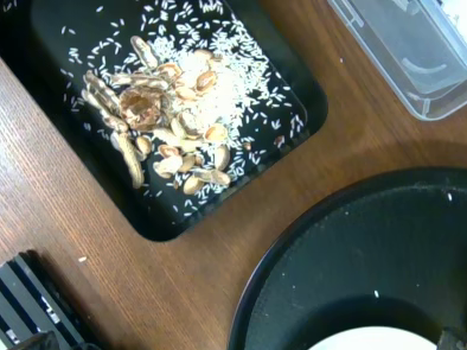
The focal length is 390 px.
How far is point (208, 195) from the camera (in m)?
0.348
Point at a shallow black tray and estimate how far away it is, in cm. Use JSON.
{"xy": [423, 233], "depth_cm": 35.3}
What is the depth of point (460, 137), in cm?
35.2
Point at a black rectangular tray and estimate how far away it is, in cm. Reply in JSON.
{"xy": [33, 29], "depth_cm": 33.9}
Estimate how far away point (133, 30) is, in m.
0.340
